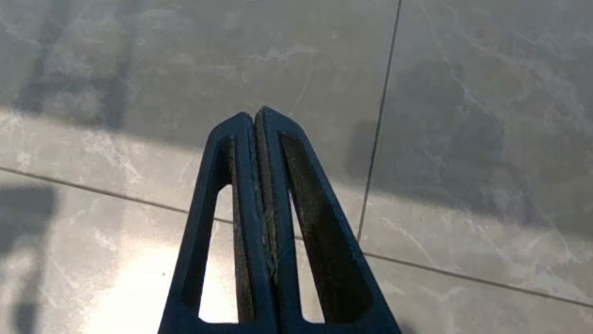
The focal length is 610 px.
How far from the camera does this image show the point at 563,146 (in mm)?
731

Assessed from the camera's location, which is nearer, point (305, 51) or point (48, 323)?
point (48, 323)

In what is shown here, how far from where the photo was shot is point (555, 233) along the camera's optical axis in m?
0.702

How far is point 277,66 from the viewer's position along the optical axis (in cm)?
73.5

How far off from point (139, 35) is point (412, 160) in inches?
14.25

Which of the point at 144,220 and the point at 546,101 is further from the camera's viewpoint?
the point at 546,101

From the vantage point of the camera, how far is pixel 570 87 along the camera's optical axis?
0.754 m

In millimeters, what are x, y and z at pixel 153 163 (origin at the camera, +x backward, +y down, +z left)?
(-688, -3, 168)

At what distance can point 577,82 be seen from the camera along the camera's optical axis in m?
0.756

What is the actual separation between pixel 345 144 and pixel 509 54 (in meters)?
0.231

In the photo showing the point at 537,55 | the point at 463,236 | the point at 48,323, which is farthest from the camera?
the point at 537,55

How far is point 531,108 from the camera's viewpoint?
2.434 feet

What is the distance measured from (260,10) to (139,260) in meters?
0.342

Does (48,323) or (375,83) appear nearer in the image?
(48,323)

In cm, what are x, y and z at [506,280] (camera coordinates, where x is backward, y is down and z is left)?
(-68.2, 12.2, -22.0)

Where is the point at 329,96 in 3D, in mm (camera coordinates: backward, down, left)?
(-729, -83, -36)

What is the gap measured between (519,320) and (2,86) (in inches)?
25.54

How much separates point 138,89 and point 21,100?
14.6cm

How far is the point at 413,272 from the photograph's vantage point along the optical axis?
0.675 metres

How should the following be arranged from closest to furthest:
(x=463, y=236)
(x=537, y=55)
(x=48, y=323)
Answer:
1. (x=48, y=323)
2. (x=463, y=236)
3. (x=537, y=55)

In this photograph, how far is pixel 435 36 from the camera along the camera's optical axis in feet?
2.495

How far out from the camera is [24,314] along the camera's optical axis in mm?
629

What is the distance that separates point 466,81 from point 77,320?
52.6cm
